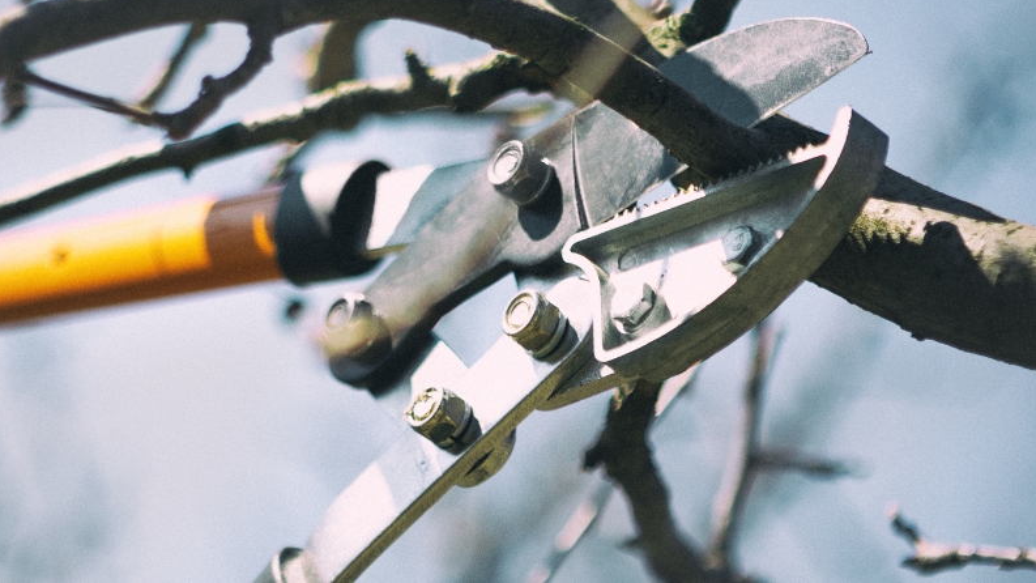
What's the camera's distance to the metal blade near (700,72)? Approximately 0.457 m
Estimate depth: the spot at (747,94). Approximately 0.442 m
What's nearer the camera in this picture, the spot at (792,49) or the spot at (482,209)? The spot at (792,49)
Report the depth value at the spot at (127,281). Approximately 0.620 m
